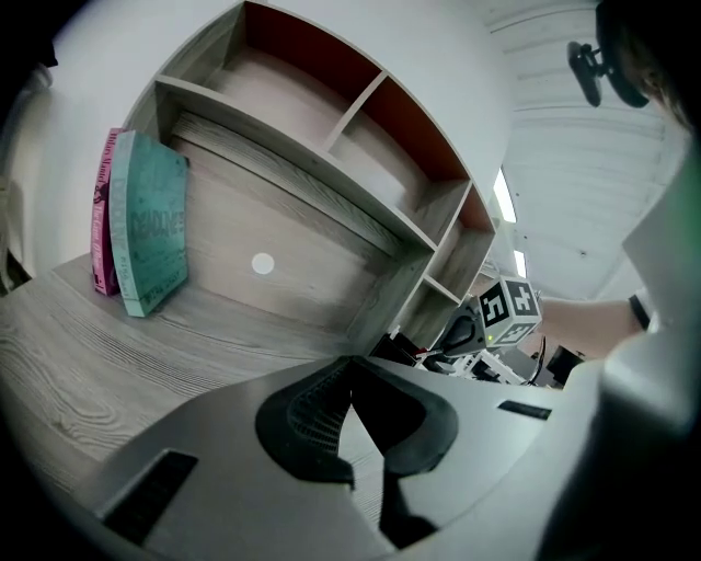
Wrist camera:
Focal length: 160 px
The spot at pixel (x=382, y=242) lies at roughly 42.6 centimeters from the camera.
Of the two, the spot at pixel (x=458, y=168) and the spot at pixel (x=473, y=149), the one nearest the camera is the spot at pixel (x=458, y=168).
Of the spot at pixel (x=347, y=294) and the spot at pixel (x=262, y=290), the one with the larger depth is the spot at pixel (x=347, y=294).
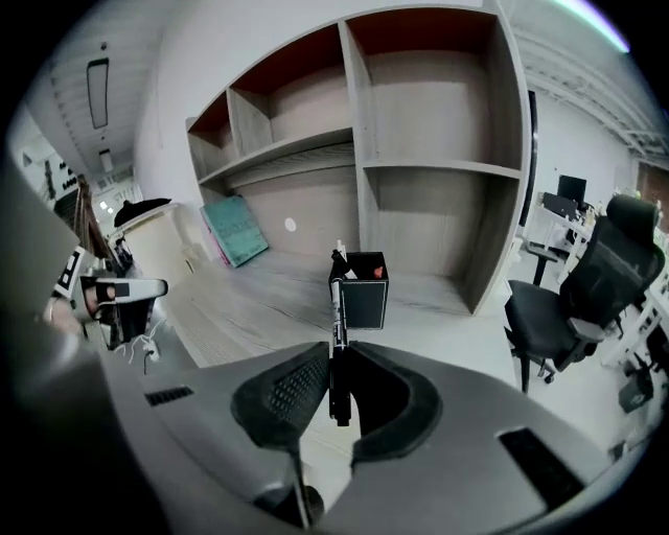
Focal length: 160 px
The upright black pen holder seen at (x=361, y=298) lies at roughly 23.6 centimeters from the camera.
Of the two, the spot at pixel (x=390, y=125) and the desk seen at (x=261, y=298), the one nearest the camera is the spot at pixel (x=390, y=125).
Of the spot at pixel (x=235, y=228) and the spot at pixel (x=381, y=283), the one with the larger depth is the spot at pixel (x=235, y=228).
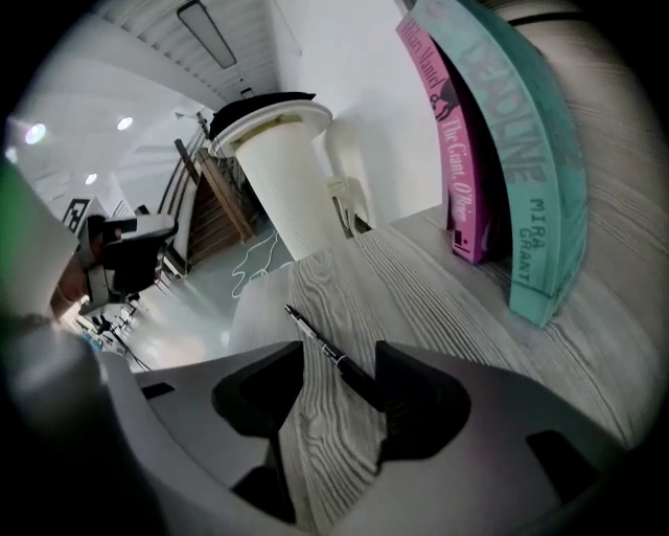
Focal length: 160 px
The spot at pixel (x=215, y=229) lies at roughly 216.2 centimeters from the camera.
Of the two, the spot at pixel (x=276, y=143) and the pen seen at (x=317, y=338), the one nearest the camera is the pen seen at (x=317, y=338).
Of the spot at pixel (x=272, y=267) and the spot at pixel (x=383, y=147), the one with the larger depth is the spot at pixel (x=272, y=267).
